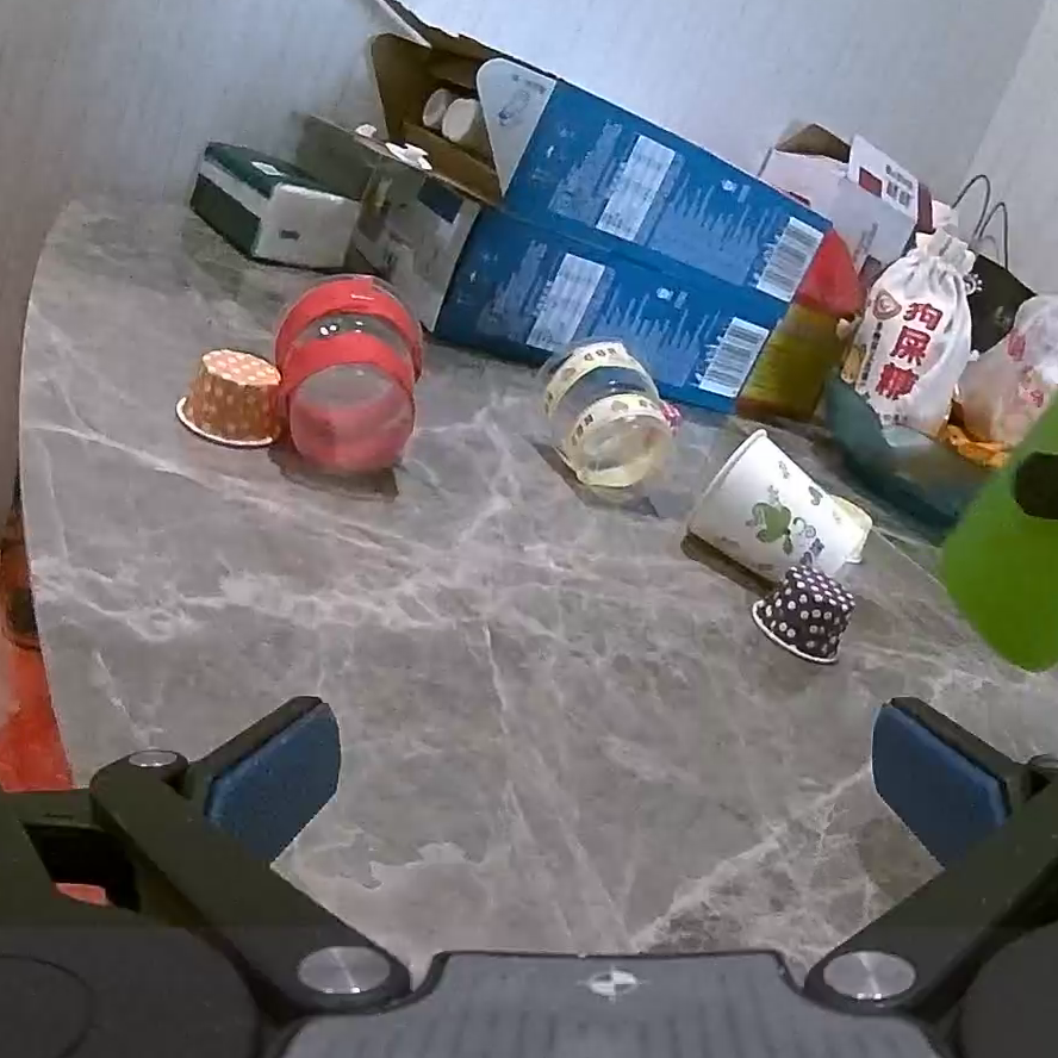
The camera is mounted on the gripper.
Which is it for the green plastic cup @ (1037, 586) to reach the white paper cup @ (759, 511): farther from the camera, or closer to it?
farther
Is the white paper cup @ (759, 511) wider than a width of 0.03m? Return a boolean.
true
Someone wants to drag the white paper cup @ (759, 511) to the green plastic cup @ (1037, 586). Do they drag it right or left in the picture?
right
